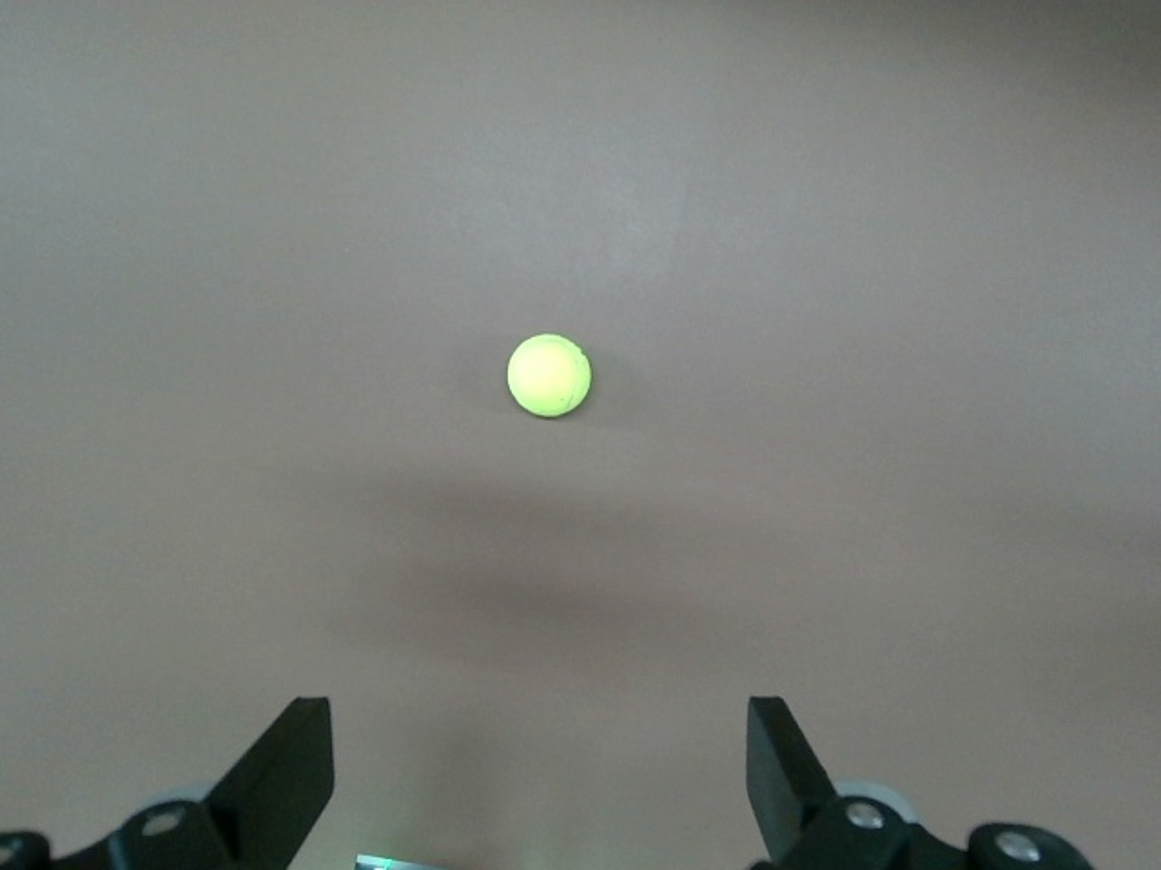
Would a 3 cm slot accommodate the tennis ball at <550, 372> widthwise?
No
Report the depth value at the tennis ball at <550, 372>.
21.8 in
